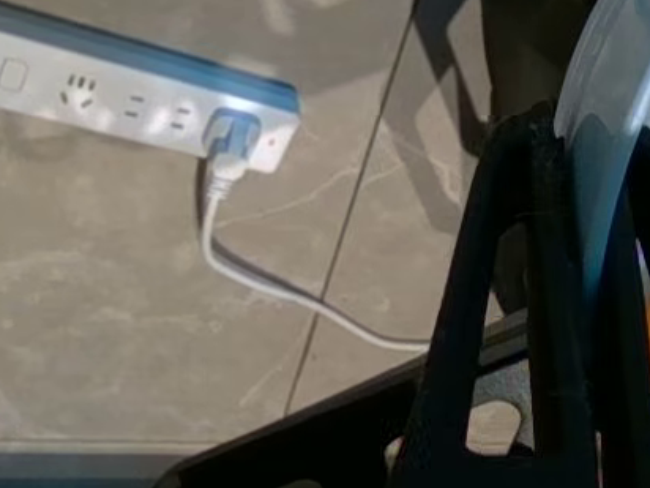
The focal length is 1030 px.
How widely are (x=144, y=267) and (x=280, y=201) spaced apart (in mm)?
114

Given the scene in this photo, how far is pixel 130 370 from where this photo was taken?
88.0 centimetres

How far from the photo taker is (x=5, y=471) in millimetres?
945

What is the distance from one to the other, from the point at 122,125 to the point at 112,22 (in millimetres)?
65

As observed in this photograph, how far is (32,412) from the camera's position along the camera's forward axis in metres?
0.90

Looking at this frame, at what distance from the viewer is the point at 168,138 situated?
2.278ft

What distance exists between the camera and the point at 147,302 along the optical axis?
0.83 meters

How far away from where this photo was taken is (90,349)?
855mm

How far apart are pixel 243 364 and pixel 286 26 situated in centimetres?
32.6

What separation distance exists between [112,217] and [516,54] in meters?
0.33

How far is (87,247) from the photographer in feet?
2.56

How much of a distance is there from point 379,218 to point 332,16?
0.599 ft

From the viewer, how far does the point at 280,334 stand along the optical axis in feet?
2.88

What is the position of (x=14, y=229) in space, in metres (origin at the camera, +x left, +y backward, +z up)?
(0.214, -0.761, 0.012)

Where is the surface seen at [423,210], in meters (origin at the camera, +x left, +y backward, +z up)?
(-0.077, -0.806, 0.027)

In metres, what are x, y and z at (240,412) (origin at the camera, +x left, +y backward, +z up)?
(0.073, -0.941, -0.147)

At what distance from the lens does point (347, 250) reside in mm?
823
